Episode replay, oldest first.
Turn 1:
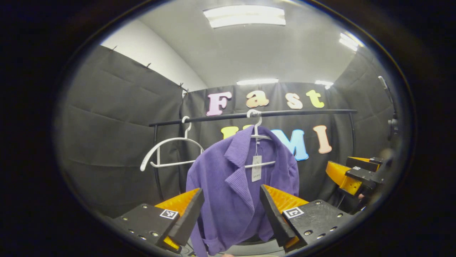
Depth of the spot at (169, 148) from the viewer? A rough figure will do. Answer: About 41 in
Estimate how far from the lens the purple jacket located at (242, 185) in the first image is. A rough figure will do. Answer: About 8 in
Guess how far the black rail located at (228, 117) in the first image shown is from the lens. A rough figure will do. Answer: About 16 in
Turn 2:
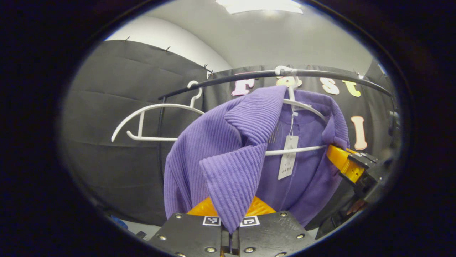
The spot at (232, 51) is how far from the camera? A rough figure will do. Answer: About 81 in
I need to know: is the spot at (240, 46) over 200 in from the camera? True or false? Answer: False
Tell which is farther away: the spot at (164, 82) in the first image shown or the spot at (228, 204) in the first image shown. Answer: The spot at (164, 82) in the first image shown
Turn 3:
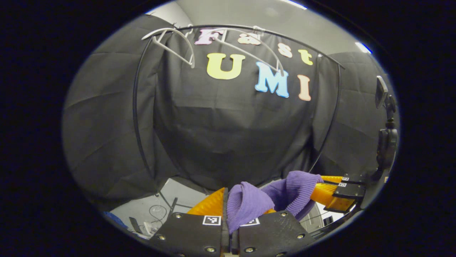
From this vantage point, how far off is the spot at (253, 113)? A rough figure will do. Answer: About 27 in
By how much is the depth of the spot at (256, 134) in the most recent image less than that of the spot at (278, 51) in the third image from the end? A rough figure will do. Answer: 36 in
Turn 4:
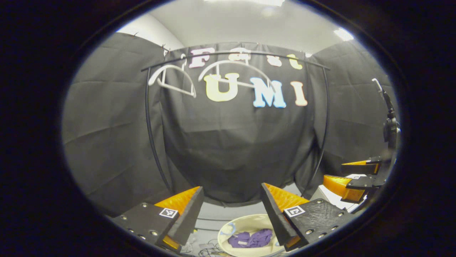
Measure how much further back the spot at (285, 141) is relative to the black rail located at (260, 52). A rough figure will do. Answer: About 22 in
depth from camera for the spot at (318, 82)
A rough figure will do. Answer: About 33 in
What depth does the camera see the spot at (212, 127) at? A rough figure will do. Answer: About 35 in
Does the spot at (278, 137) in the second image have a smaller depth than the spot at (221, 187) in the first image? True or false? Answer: True
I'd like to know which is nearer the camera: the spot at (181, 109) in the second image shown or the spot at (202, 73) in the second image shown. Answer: The spot at (181, 109) in the second image shown
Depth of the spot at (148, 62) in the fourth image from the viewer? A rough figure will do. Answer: About 31 in
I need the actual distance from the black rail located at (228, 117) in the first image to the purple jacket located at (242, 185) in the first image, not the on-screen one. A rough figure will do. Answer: About 10 in
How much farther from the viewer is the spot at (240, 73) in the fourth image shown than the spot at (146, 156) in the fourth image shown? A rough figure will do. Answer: About 7 in
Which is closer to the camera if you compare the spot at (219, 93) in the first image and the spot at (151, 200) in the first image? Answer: The spot at (151, 200) in the first image
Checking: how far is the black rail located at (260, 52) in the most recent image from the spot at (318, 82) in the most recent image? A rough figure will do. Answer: About 39 in
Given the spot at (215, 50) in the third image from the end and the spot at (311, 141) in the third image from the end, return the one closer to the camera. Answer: The spot at (311, 141) in the third image from the end
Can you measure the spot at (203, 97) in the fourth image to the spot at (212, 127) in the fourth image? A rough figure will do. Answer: About 13 in
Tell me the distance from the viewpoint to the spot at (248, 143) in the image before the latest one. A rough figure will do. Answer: About 28 in
